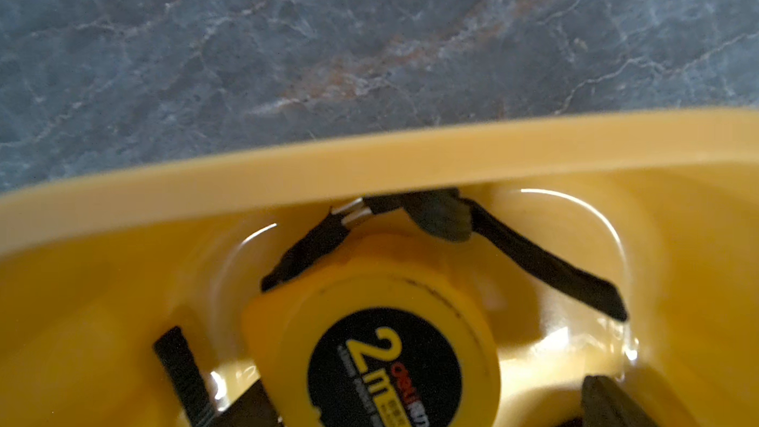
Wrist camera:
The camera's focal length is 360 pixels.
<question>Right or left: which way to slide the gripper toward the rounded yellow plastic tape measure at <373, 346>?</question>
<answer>Left</answer>
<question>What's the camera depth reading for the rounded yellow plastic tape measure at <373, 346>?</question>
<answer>7 cm</answer>
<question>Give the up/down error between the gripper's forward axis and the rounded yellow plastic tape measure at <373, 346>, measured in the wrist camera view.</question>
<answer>Up by 3 cm</answer>
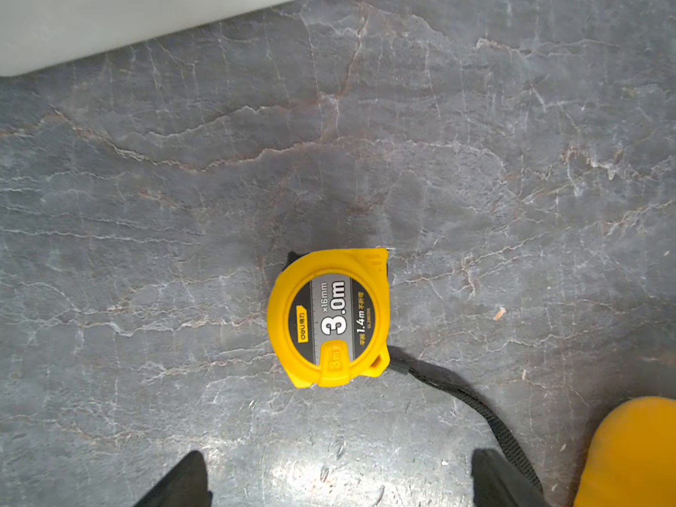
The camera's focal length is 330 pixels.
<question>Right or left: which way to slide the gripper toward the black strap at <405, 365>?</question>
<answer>Right</answer>
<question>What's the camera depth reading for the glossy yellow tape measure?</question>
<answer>15 cm</answer>
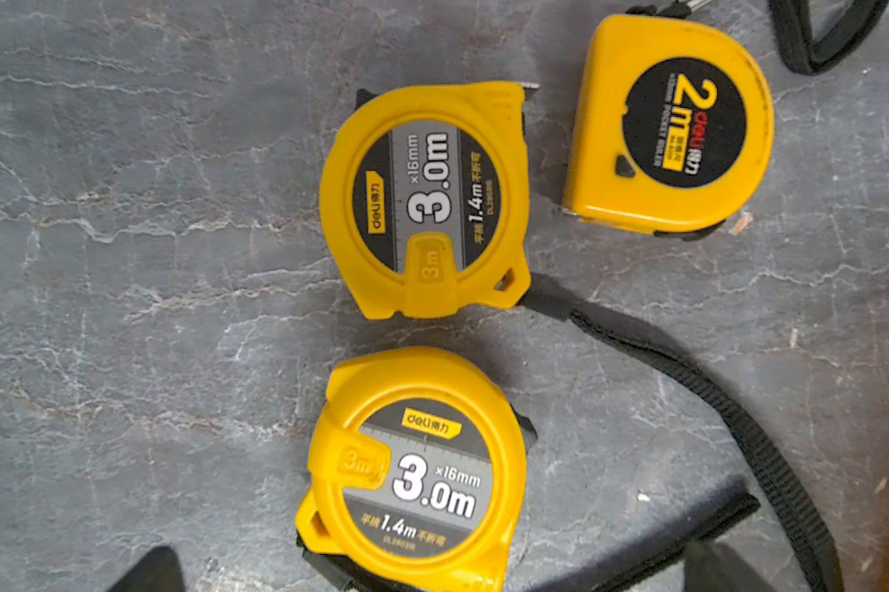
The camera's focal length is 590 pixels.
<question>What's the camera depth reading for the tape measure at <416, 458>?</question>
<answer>16 cm</answer>
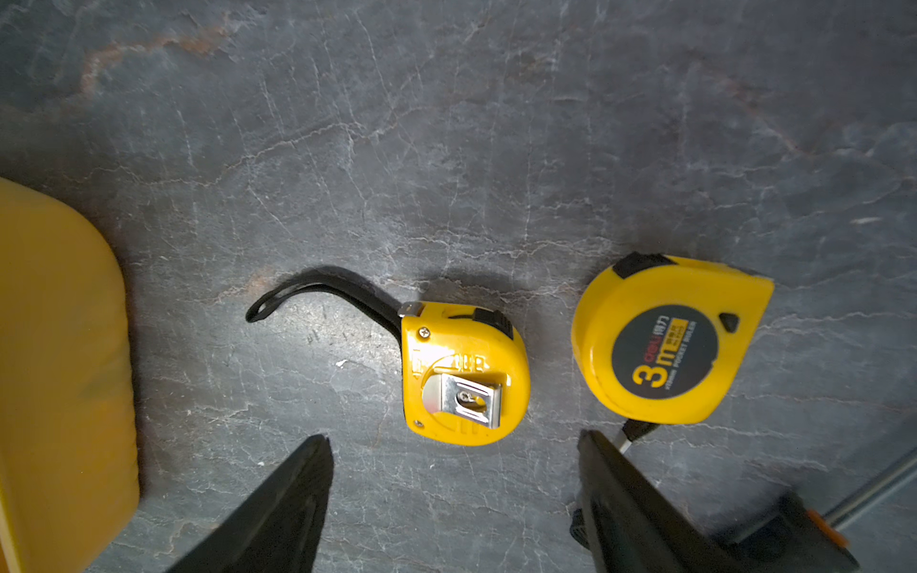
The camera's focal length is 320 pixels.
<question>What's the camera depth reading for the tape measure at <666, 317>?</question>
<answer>11 cm</answer>
